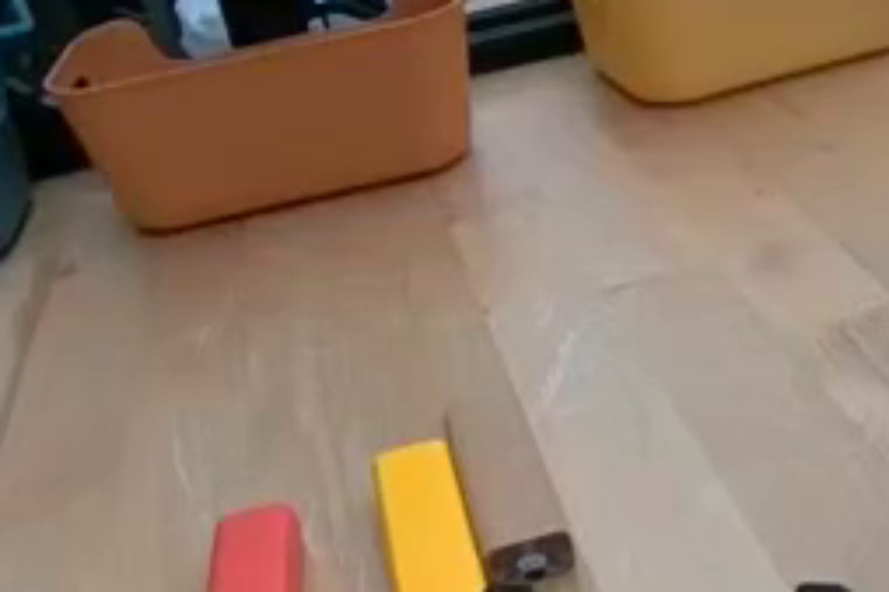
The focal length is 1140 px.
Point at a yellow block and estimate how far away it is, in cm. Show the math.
Location: (414, 478)
Opposite edges: (386, 547), (471, 528)
Apparent size = √((471 − 386)² + (547 − 528)²) = 87 px
Actual size ≈ 2.4 cm
Depth = focal length × actual size / apparent size = 1140 × 2.4 / 87 = 31.4 cm
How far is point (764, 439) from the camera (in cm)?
34.8
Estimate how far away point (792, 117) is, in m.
0.557
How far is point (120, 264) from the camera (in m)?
0.542
